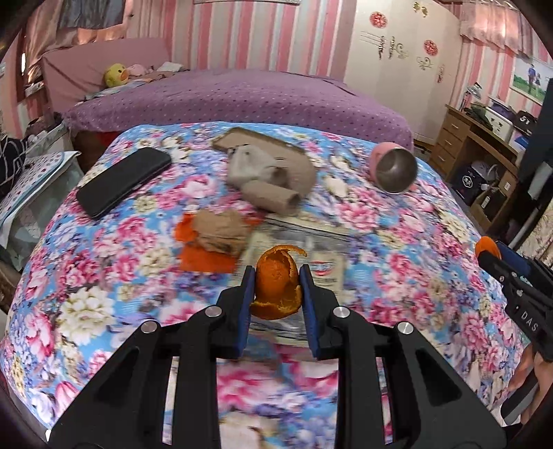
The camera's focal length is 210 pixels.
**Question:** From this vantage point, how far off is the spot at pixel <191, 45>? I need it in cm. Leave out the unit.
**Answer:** 192.1

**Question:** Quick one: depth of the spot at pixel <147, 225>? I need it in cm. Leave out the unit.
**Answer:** 20.3

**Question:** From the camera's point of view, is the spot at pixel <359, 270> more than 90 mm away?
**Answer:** yep

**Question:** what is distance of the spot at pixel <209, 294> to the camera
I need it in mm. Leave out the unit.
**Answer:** 162

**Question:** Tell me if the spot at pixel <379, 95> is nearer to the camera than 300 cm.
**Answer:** yep

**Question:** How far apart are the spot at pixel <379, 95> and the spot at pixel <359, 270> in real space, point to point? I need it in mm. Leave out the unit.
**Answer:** 2519

